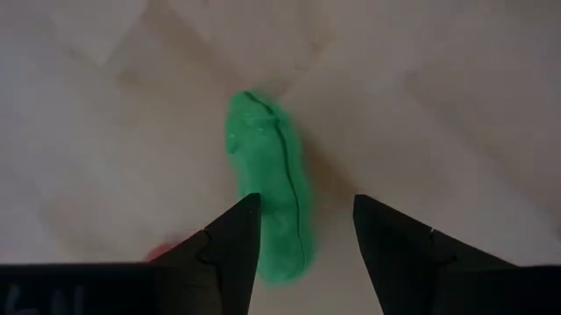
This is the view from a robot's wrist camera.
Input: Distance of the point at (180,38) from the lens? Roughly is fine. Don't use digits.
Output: five inches
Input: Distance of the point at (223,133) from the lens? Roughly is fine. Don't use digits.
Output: six inches
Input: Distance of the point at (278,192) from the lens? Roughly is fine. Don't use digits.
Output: five inches
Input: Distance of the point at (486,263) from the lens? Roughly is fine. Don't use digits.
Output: two inches
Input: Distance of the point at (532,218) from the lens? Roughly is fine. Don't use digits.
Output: five inches
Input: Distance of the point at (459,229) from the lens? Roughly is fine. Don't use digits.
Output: five inches
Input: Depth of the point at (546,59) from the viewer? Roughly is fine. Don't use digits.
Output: five inches
